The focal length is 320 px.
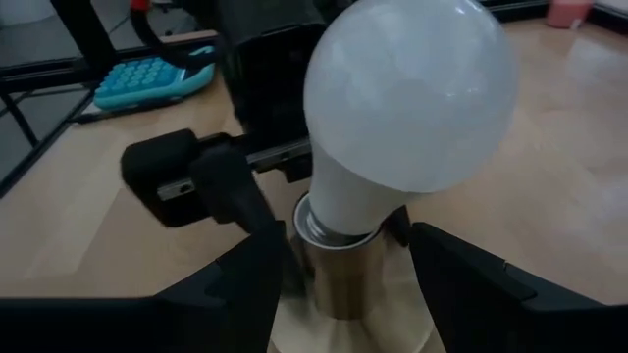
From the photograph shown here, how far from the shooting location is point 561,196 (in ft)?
0.75

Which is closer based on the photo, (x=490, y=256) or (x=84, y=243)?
(x=490, y=256)

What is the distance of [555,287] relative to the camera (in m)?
0.06

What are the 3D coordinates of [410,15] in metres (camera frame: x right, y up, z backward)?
(0.022, 0.038, -0.073)

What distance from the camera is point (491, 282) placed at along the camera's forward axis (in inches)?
2.52

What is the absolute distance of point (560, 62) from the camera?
14.73 inches

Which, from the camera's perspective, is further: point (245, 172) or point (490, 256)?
point (245, 172)

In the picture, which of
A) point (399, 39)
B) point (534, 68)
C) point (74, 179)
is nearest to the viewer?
point (399, 39)

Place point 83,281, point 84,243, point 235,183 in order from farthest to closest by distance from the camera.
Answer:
point 84,243, point 83,281, point 235,183

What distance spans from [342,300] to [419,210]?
10.1 centimetres

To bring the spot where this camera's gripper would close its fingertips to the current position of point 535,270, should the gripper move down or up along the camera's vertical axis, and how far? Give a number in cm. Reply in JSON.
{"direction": "down", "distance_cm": 3.7}

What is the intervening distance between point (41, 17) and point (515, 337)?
4.89 meters

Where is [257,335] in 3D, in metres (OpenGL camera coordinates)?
(-0.014, -0.038, -0.076)

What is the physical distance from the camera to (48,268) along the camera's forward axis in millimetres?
233

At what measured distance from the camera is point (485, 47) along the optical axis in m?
0.07

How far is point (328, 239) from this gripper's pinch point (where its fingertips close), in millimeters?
35

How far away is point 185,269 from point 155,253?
1.25 inches

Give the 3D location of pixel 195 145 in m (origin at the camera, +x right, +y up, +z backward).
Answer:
(-0.065, 0.017, -0.170)

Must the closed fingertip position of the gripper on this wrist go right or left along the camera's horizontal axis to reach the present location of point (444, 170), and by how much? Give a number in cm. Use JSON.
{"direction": "right", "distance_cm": 2.3}

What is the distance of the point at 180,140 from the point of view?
169 mm

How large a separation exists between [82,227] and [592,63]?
550 mm

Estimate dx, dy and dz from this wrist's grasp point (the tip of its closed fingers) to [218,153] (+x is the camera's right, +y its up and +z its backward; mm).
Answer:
(-63, 31, -59)

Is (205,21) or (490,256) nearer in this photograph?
(490,256)

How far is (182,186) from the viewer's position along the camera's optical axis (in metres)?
0.18

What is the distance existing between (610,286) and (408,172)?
18.2cm

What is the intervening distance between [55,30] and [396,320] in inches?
173.18

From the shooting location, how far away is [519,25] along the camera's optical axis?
18.46 inches
